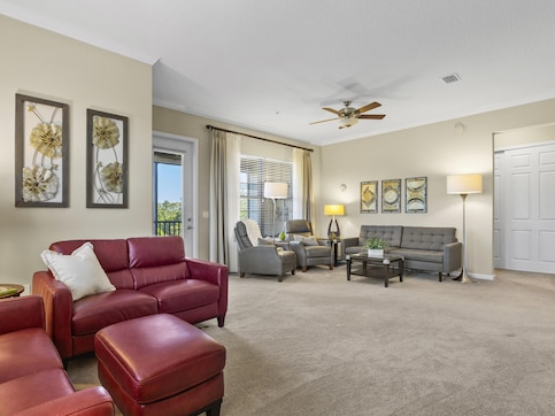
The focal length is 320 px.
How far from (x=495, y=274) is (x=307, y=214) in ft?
12.0

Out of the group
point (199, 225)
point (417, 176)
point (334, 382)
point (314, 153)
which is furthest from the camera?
point (314, 153)

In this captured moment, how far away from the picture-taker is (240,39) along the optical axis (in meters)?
3.22

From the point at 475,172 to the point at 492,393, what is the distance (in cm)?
456

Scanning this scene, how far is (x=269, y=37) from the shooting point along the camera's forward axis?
320cm

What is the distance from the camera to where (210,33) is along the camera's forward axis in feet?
10.2

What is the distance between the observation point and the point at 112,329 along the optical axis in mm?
1771

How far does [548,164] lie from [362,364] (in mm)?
5978

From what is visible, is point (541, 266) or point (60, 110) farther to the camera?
point (541, 266)

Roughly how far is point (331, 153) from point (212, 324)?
5.57 meters

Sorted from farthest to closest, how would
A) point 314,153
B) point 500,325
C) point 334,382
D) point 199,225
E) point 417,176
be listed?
point 314,153 > point 417,176 > point 199,225 > point 500,325 > point 334,382

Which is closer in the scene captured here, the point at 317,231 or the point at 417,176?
the point at 417,176

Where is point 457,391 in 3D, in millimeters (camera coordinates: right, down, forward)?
(1106, 1137, 2085)

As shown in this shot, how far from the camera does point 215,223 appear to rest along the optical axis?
5.52 meters

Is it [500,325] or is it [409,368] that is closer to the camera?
[409,368]

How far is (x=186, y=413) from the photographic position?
1517mm

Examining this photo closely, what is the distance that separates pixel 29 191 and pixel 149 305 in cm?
151

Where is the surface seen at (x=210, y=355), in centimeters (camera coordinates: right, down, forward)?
(-34, 75, 159)

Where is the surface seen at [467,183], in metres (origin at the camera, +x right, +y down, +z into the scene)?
(2.99, -0.39, 5.38)

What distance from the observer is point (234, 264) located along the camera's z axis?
5756 millimetres

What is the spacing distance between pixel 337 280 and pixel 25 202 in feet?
13.9

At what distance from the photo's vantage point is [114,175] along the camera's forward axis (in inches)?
127

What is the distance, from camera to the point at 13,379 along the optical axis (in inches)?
48.8
